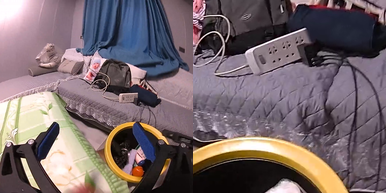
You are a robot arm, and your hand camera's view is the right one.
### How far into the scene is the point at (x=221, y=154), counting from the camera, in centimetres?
around 27.0 centimetres

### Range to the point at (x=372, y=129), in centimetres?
around 49.1 centimetres

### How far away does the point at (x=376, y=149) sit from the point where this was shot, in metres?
around 0.509 metres

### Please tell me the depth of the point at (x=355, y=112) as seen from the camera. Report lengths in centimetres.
around 50.2 centimetres

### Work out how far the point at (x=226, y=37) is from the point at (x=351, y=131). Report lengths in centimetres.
around 58.5 centimetres

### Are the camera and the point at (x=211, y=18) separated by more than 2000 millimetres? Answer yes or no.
no

